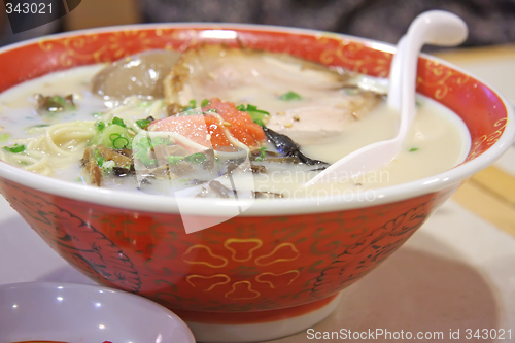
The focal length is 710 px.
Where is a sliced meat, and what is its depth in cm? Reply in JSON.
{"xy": [273, 89], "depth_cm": 34.3}
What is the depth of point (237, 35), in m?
0.379
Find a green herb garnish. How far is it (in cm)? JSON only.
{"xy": [253, 113], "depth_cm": 29.1}
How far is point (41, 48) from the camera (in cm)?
33.5
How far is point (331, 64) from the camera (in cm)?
36.7
